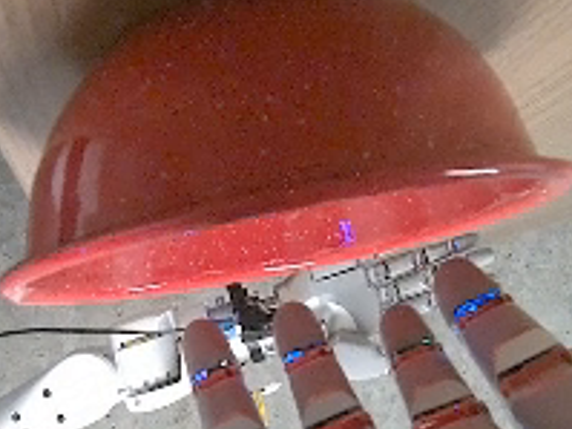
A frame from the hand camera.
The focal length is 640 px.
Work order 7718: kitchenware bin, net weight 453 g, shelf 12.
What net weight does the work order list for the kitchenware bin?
453 g
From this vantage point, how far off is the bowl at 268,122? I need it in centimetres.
~13 cm.
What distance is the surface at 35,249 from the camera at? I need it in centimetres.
~14 cm.
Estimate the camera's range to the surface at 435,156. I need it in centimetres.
~13 cm.
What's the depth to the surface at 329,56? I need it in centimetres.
~14 cm.
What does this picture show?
A shiny red bowl tipped on its side, with dark robotic fingertips in front of it and white mechanical robot parts behind.
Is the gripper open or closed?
Open
